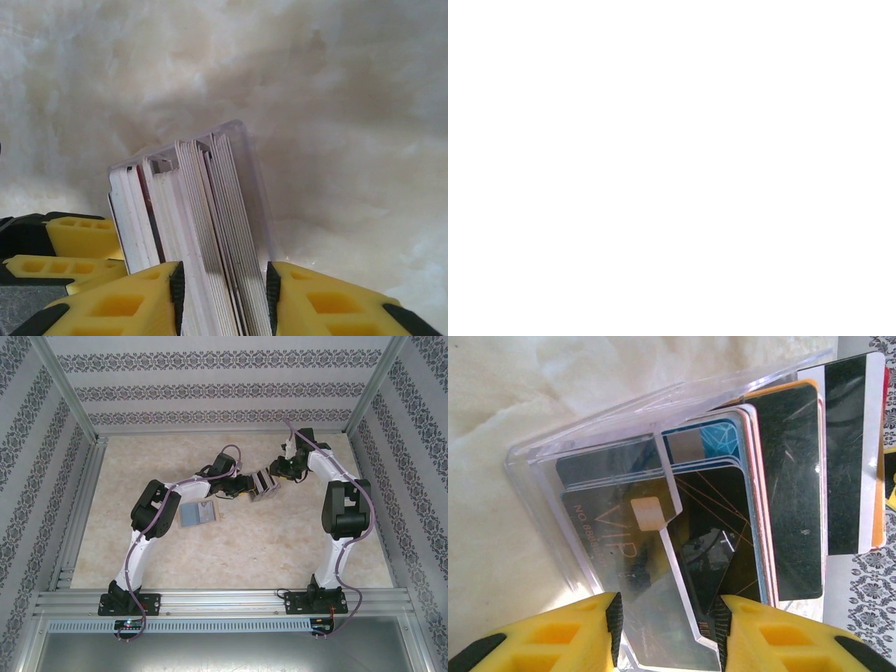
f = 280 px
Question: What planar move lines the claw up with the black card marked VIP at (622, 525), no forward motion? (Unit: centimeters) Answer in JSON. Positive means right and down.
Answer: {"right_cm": -1.4, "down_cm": -3.1}

